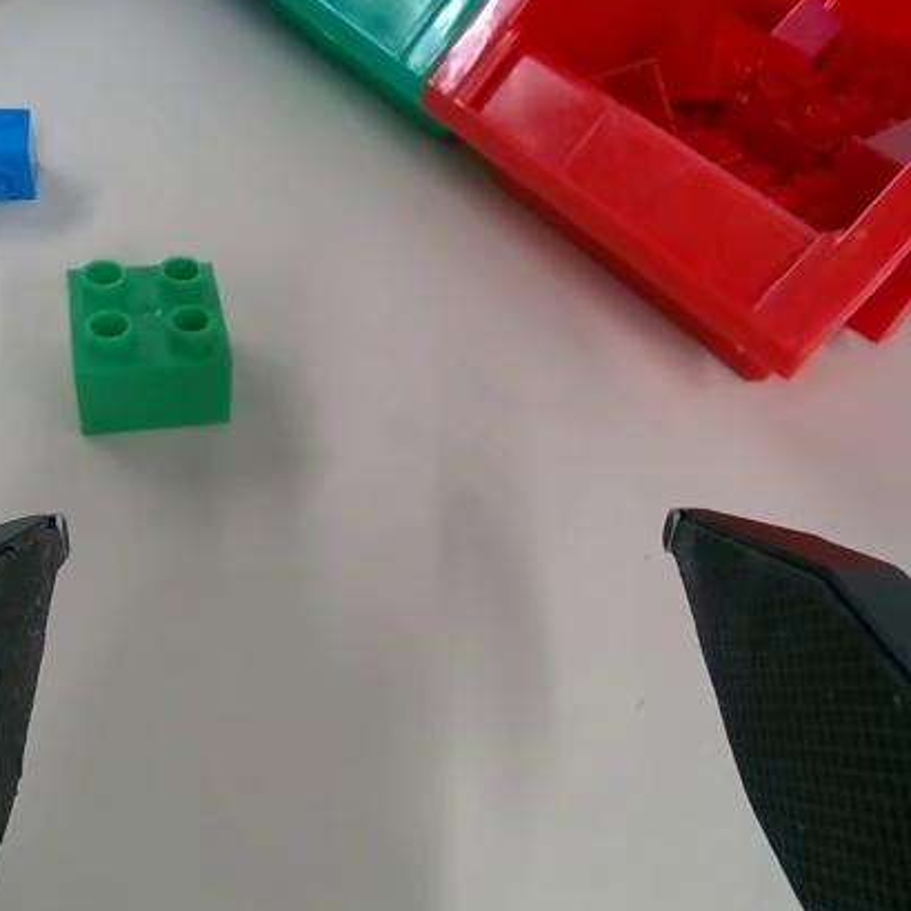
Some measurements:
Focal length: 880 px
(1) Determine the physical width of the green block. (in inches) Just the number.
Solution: 1.2
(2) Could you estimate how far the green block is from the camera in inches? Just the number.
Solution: 7.0
